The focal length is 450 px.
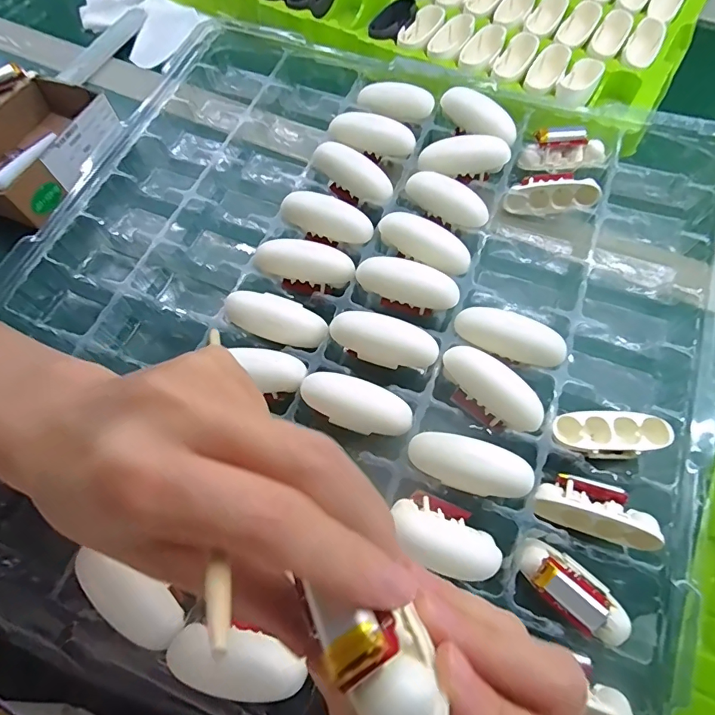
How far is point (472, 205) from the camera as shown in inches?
12.59

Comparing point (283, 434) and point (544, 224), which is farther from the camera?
point (544, 224)

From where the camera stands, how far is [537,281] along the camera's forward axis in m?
0.336

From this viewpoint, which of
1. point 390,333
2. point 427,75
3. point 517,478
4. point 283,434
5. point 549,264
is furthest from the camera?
point 427,75

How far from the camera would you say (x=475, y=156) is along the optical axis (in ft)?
1.116

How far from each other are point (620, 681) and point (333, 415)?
189 mm

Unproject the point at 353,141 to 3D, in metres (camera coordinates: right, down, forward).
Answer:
(-0.003, -0.169, 0.353)

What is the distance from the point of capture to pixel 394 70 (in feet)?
1.240

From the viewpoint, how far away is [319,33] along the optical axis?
1.422 ft

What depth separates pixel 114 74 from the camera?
1.458 ft

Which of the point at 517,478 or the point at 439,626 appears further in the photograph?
the point at 517,478

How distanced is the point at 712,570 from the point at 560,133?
1.009ft

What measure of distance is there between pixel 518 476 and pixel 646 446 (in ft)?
0.259

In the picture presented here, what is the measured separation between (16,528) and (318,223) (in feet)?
0.886

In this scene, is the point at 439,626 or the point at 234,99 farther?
the point at 234,99

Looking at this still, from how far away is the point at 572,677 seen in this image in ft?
0.403

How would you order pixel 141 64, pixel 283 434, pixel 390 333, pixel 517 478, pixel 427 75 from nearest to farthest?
pixel 283 434 < pixel 517 478 < pixel 390 333 < pixel 427 75 < pixel 141 64

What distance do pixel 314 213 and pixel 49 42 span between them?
38.8cm

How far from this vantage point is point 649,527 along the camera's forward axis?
0.233m

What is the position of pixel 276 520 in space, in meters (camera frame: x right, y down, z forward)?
(-0.018, 0.035, 0.098)

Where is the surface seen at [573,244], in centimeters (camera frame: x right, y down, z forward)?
(16.5, -8.6, 34.4)

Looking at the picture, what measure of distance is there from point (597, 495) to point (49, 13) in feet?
2.527

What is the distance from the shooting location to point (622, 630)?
8.96 inches
